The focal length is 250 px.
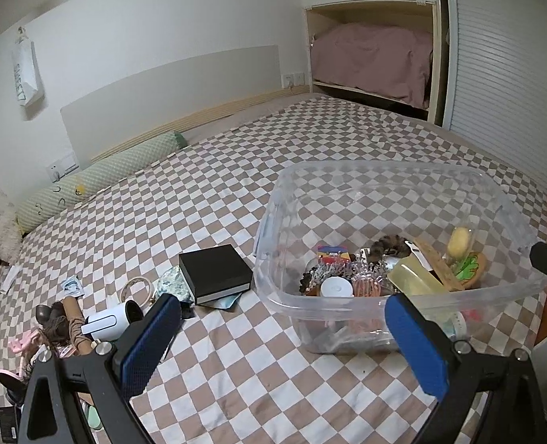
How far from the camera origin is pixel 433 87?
78.1cm

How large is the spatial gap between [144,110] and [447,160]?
50.75 inches

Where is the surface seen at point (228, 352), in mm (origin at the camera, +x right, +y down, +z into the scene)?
(-77, 217, 364)

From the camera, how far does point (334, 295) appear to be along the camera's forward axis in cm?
35.7

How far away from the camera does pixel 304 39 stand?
118.6 cm

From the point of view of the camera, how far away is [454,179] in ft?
1.115

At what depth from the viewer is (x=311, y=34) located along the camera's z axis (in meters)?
1.166

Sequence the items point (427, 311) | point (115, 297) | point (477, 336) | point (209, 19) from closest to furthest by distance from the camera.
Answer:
point (427, 311) < point (477, 336) < point (115, 297) < point (209, 19)

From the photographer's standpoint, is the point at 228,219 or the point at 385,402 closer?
the point at 385,402

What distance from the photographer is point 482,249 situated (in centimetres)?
32.6

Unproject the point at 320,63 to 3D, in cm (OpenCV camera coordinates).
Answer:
(27.7, -96.1, 123.7)

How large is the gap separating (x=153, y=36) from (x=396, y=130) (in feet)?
3.818

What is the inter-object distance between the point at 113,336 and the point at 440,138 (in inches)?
48.58

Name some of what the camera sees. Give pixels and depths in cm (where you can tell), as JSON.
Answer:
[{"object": "white wall", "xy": [143, 24]}, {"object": "open wardrobe niche", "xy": [370, 59], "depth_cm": 97.2}, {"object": "white slatted sliding door", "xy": [506, 84]}, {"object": "pale headboard panel", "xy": [172, 87], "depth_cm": 96.1}, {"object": "bed", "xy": [323, 143], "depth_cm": 88.3}, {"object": "long green bolster", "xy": [99, 175], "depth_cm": 84.8}]

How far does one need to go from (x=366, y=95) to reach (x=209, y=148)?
908 millimetres

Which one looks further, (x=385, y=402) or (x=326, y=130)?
(x=326, y=130)

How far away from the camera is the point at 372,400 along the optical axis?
265 millimetres

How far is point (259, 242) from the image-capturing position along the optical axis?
0.276 metres
